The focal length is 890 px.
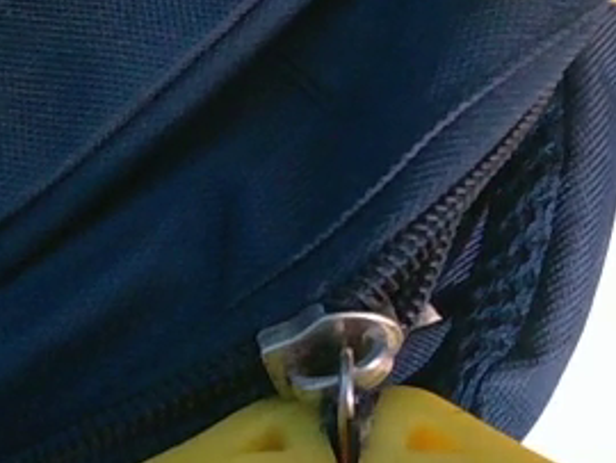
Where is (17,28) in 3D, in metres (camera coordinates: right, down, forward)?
(-0.037, -0.026, 0.113)

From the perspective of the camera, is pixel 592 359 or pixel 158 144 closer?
pixel 158 144

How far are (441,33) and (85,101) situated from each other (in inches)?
1.86

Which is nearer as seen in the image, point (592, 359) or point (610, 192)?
point (610, 192)

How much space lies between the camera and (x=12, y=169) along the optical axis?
0.119 metres

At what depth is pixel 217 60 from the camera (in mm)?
118

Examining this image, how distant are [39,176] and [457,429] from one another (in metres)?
0.066

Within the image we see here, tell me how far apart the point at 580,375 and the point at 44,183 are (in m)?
0.141

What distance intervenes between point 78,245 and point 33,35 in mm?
29

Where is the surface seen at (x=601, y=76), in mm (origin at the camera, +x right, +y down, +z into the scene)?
(41, -22, 120)

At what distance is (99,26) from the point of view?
0.114m

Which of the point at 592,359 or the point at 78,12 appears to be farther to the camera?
the point at 592,359

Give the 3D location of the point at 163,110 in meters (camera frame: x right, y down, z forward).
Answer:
(-0.019, -0.016, 0.119)

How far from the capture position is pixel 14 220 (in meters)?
0.122

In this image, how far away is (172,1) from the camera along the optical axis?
114 mm

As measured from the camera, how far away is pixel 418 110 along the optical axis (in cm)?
10.8

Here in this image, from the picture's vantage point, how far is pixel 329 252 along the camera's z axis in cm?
10.9

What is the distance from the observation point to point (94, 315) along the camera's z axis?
0.121 meters

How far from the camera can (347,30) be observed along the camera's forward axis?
0.394 ft

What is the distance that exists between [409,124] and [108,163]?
41mm

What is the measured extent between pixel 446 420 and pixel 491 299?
0.134ft
